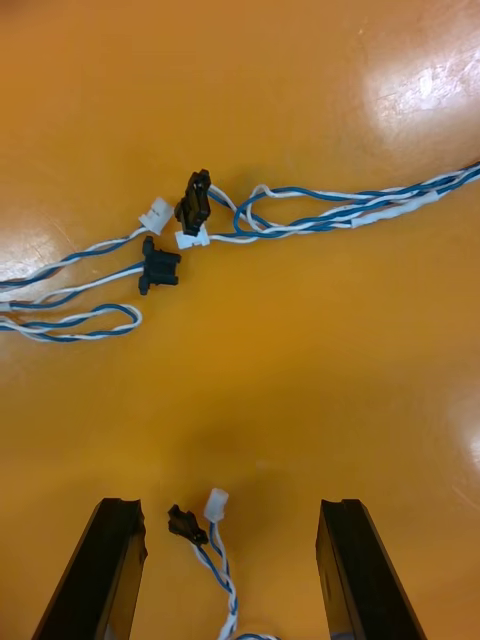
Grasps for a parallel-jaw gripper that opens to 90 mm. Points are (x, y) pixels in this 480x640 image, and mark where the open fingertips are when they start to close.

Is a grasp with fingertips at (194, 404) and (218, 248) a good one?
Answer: No

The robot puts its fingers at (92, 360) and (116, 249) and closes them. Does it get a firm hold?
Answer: Yes

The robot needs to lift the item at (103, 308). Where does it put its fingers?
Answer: [[91, 382], [119, 224]]

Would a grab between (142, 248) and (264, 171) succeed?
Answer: Yes

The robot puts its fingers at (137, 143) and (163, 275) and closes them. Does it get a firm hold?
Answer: No

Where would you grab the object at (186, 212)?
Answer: [[135, 205], [255, 205]]

